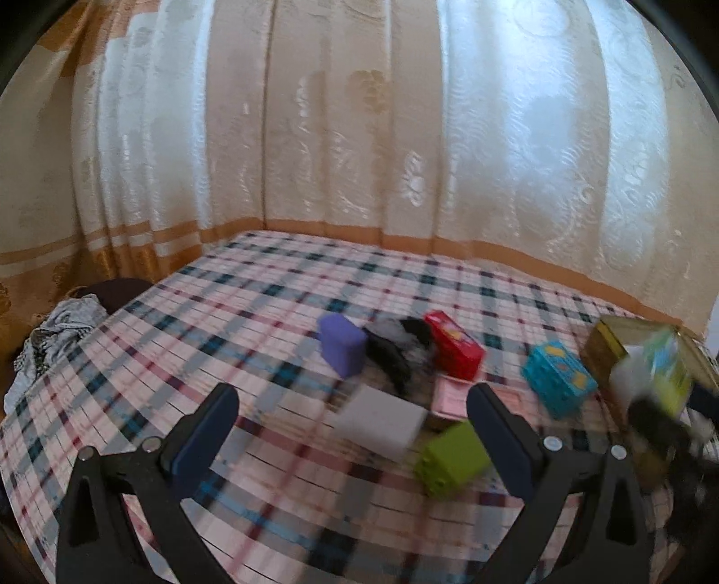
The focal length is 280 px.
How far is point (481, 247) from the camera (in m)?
0.403
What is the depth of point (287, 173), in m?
0.422
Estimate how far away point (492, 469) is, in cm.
14.0
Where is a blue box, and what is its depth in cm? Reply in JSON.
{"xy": [560, 378], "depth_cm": 16.7}
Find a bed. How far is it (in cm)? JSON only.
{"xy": [279, 288], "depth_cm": 32.6}
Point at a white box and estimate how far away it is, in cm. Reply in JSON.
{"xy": [381, 422], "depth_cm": 15.4}
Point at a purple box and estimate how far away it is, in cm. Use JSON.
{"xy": [343, 345], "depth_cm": 19.1}
